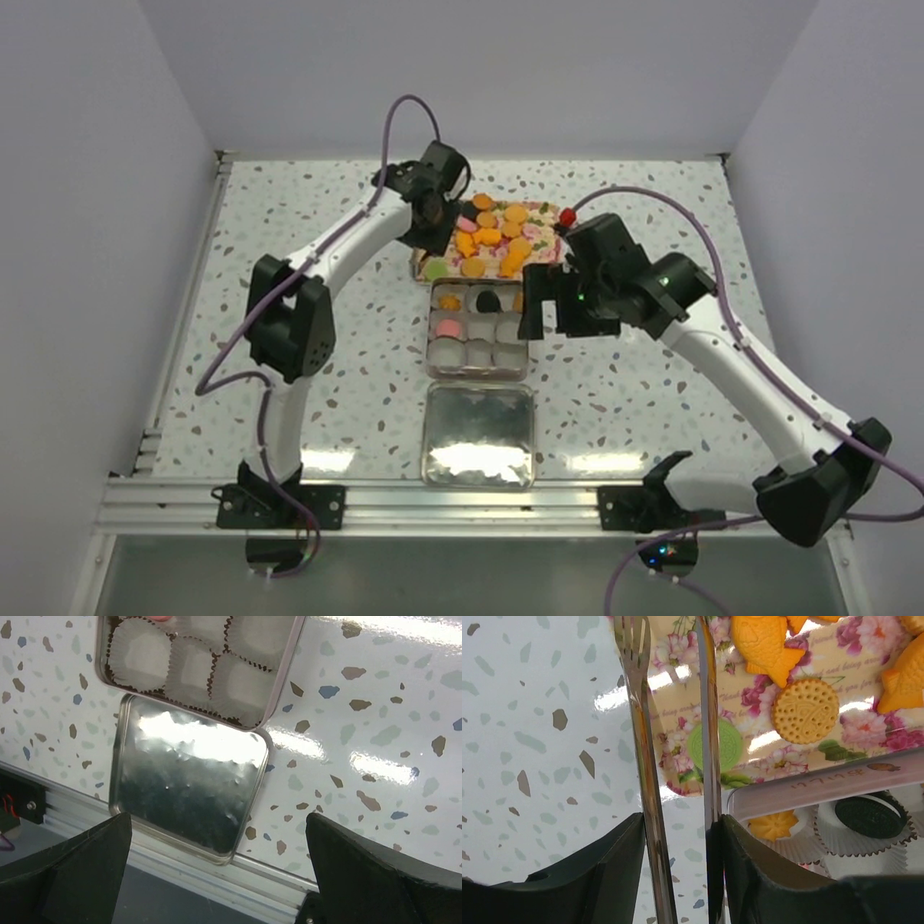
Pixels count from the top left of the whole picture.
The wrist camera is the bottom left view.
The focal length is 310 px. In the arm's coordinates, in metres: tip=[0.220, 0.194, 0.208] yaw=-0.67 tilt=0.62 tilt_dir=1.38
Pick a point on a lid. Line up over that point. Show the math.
Lid: at (187, 779)
Going straight down, the gripper lands at: (278, 742)
Error right in the image ≈ -0.108 m
Error up in the image ≈ -0.052 m
Image right, in the arm's axes = (cos(yaw), sin(yaw)) = (cos(-0.67), sin(-0.67)) = (0.784, -0.621)
Image up, in the arm's axes = (-sin(yaw), cos(yaw)) = (0.621, 0.784)
Move = error right × image right + error up × image up = -0.108 × (0.784, -0.621) + (-0.052) × (0.621, 0.784) = (-0.117, 0.026) m
Goal = tip + move = (0.220, 0.194) + (-0.117, 0.026) = (0.103, 0.220) m
Length of the move = √((-0.117)² + 0.026²) = 0.120 m
Lined up to begin with (within 0.02 m)? 0.120 ≥ 0.02, so no
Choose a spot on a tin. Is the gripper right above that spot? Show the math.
Tin: at (282, 665)
Going straight down, the gripper lands at: (278, 742)
Error right in the image ≈ 0.006 m
Error up in the image ≈ 0.078 m
Image right, in the arm's axes = (cos(yaw), sin(yaw)) = (cos(-0.67), sin(-0.67)) = (0.784, -0.621)
Image up, in the arm's axes = (-sin(yaw), cos(yaw)) = (0.621, 0.784)
Move = error right × image right + error up × image up = 0.006 × (0.784, -0.621) + 0.078 × (0.621, 0.784) = (0.053, 0.057) m
Goal = tip + move = (0.220, 0.194) + (0.053, 0.057) = (0.273, 0.251) m
Length of the move = √(0.053² + 0.057²) = 0.078 m
Lined up (within 0.02 m)? 0.078 ≥ 0.02, so no
